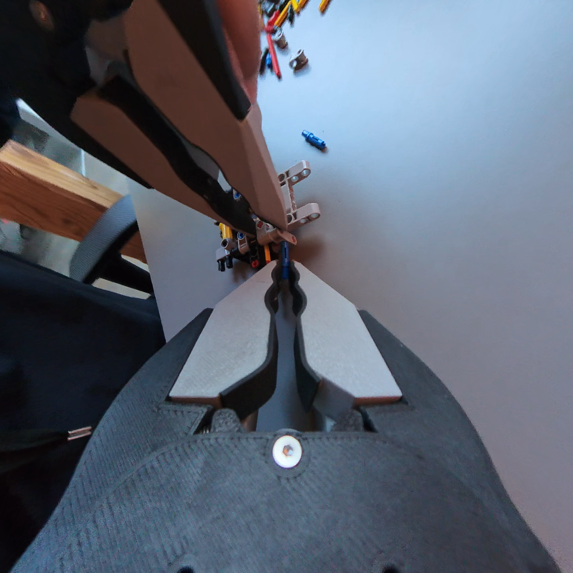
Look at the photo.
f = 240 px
Camera-to-loose blue pin at <313, 140> range? Tell me briefly. Answer: Somewhere near 0.172 m.
Kindly provide the distance between the assembly at <266, 231> and the loose blue pin at <313, 140>. Tell me briefly. Answer: Straight line: 0.080 m.
please estimate depth for the assembly at <266, 231>
Tell me briefly. Answer: Approximately 0.148 m.
Does pixel <14, 140> fall at a range of less than 7.1 m from the camera? True or false? Answer: true
depth of pixel <429, 403>
Tell me briefly. Answer: Maybe 0.063 m.
In terms of distance to the camera, which is greater: pixel <145, 203> or pixel <538, 466>? Tell me briefly. Answer: It would be pixel <145, 203>.
Compute the norm of the vector from pixel <429, 403> to pixel <538, 466>. Tell me briefly. Answer: Close to 0.065 m.
